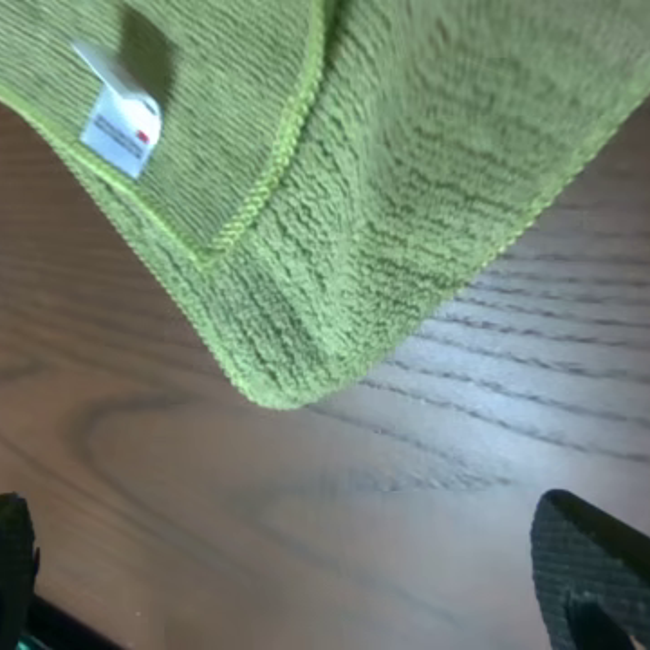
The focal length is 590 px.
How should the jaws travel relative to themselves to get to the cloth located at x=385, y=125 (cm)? right: 2.2, up: 5.8, forward: 5.4
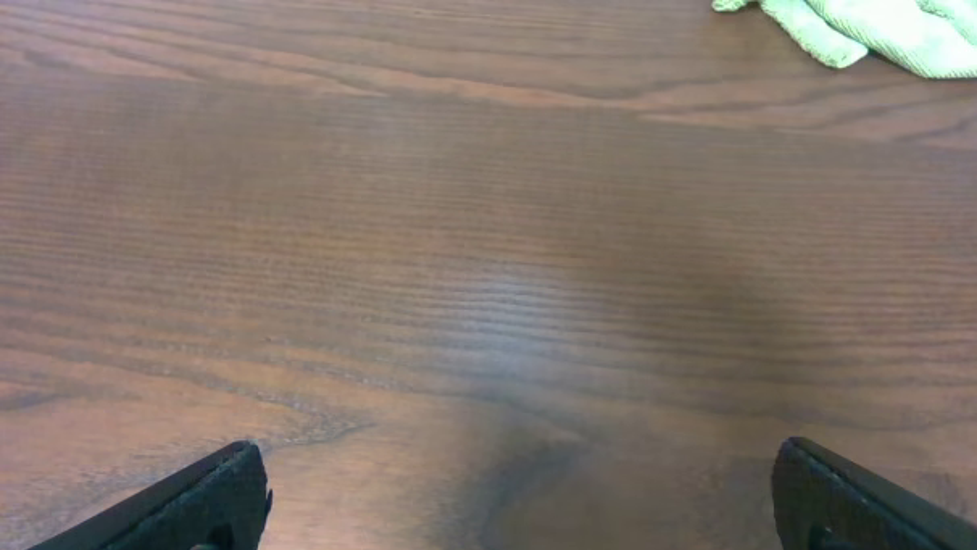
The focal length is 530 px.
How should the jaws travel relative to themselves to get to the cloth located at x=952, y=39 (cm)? right: 25.7, up: 7.8, forward: 26.8
